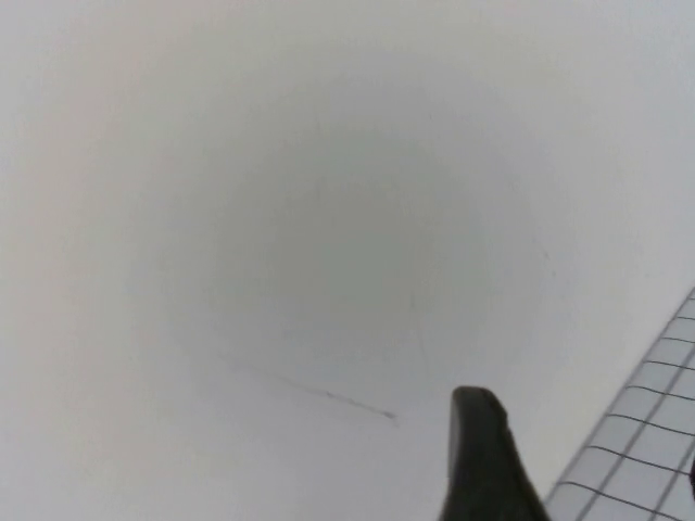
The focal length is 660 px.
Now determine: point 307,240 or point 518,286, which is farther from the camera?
point 518,286
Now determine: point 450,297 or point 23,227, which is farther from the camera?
point 450,297
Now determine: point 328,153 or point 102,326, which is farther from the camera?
point 328,153
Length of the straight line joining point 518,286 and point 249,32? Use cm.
26.6
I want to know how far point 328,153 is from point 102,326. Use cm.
13.5
